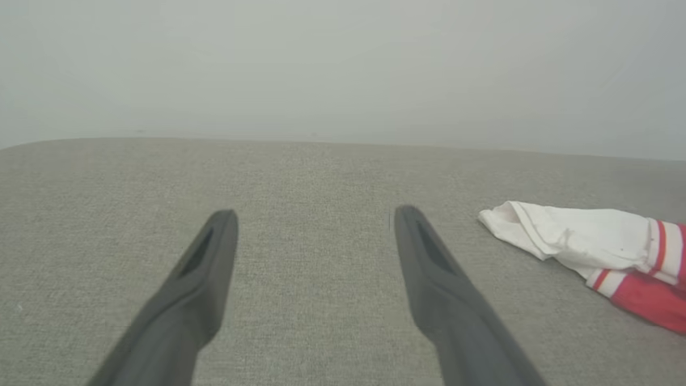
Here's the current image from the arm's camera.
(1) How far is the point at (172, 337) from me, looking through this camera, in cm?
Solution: 6.9 centimetres
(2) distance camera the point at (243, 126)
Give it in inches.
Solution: 24.3 inches
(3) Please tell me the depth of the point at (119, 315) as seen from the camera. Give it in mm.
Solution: 234 millimetres
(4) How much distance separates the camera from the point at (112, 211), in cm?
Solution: 31.7 centimetres
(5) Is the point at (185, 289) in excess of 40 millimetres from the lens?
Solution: yes
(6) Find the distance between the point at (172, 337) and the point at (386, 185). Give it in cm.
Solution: 31.4 centimetres
